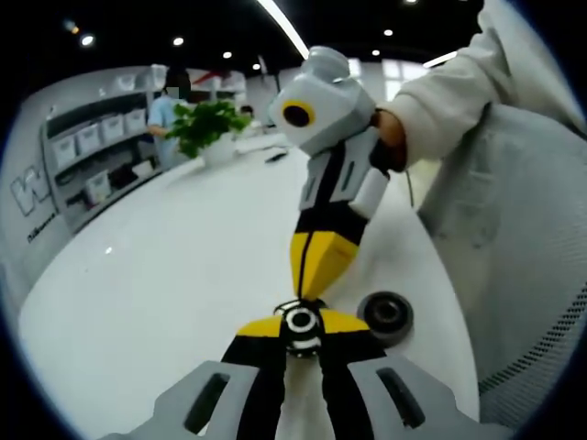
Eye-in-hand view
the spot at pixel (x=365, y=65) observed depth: 135.0 inches
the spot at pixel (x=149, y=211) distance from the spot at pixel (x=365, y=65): 210.7 inches
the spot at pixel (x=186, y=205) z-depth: 15.5 inches
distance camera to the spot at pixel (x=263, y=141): 46.9 inches
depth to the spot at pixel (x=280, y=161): 23.4 inches
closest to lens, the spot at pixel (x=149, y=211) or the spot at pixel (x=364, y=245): the spot at pixel (x=364, y=245)
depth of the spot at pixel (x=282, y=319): 4.5 inches
